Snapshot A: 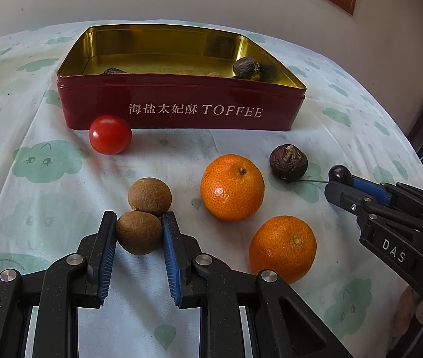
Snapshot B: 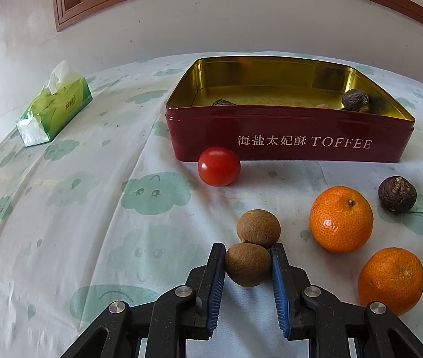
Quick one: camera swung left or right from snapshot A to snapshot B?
left
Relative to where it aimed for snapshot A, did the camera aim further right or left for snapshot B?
left
